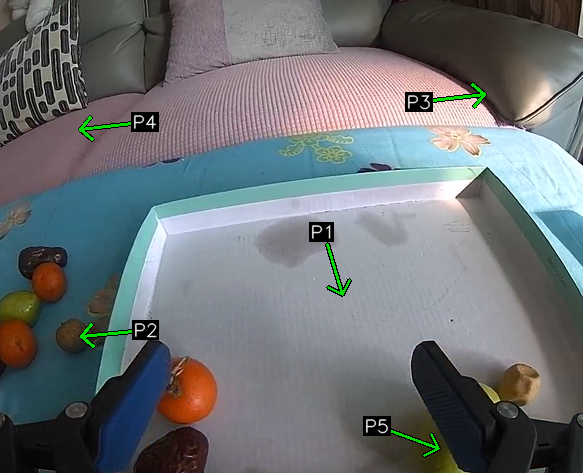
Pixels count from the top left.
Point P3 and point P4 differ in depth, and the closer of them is point P3.
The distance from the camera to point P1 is 201 mm.
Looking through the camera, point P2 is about 183 mm away.
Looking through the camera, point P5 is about 102 mm away.
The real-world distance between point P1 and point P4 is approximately 715 mm.
